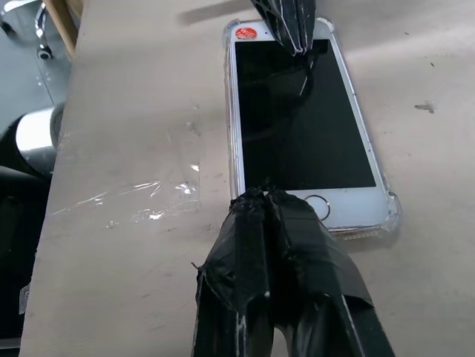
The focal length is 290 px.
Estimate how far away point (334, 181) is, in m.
0.115
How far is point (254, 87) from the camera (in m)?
0.140
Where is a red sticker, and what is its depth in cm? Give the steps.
Pixel: (245, 33)
Edges: (235, 33), (257, 33)
Size in pixels = 257 - 235 = 22 px
Actual size ≈ 1.2 cm
Depth = focal length * actual size / size in pixels = 290 * 1.2 / 22 = 15.8 cm
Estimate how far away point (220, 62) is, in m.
0.152
